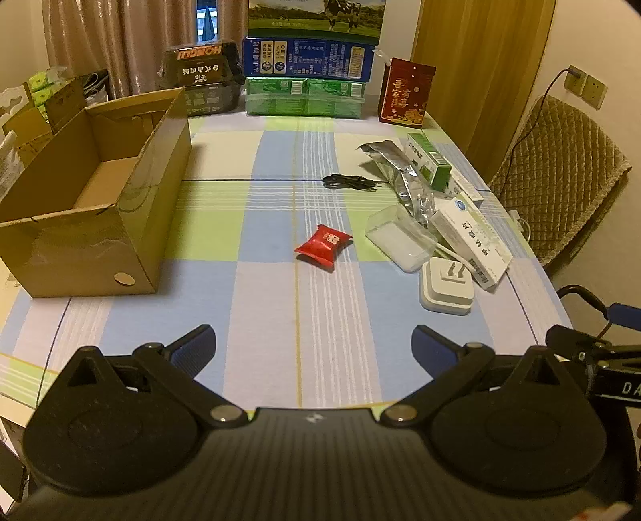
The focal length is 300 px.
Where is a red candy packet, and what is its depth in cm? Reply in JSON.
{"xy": [321, 248], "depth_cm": 34.6}
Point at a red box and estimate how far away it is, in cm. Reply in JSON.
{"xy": [406, 80], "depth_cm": 54.9}
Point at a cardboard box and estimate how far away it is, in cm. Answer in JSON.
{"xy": [85, 217], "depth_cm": 20.7}
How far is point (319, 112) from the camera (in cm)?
62.7
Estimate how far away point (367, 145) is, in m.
0.46
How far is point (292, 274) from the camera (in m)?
0.34
